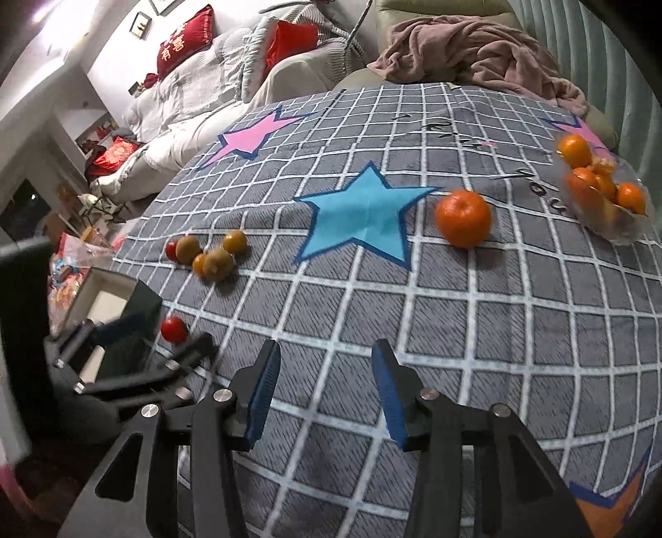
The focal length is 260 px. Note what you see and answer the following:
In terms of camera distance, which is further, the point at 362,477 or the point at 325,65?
the point at 325,65

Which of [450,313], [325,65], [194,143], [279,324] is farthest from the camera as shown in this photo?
[194,143]

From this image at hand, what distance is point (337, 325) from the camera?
15.3 centimetres

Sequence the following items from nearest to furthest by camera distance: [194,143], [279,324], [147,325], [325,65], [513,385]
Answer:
[513,385] < [279,324] < [147,325] < [325,65] < [194,143]

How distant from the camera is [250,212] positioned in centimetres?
22.8

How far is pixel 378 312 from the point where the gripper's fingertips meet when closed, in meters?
0.041

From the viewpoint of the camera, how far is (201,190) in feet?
1.070

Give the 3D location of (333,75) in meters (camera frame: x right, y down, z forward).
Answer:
(0.032, -0.762, 0.708)

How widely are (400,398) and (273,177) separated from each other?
0.873ft

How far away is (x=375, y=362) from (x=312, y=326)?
56 mm

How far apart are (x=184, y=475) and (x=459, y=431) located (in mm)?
176

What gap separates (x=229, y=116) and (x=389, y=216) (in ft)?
3.747

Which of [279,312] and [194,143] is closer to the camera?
[279,312]

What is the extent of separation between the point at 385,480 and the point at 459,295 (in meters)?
0.113

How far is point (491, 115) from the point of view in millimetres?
243

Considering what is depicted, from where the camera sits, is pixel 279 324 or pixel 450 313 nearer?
pixel 450 313

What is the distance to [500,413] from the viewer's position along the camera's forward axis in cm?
6.1

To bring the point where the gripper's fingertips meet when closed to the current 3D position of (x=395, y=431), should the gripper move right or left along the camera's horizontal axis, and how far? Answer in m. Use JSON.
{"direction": "right", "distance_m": 0.022}

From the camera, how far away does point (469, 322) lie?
12.8 cm

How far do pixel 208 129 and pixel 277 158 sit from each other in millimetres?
1032

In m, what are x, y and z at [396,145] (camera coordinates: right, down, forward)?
(0.079, -0.151, 0.242)

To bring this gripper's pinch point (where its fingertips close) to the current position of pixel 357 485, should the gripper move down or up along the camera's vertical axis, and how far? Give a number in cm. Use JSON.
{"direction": "down", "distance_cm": 6.7}

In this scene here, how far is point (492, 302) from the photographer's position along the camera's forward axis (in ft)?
0.424

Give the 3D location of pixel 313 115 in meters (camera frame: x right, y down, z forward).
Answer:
(-0.019, -0.287, 0.368)

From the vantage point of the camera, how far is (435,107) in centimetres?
28.4

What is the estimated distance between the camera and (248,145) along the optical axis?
372mm

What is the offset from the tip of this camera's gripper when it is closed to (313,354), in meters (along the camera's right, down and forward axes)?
(-0.008, 0.006, 0.019)
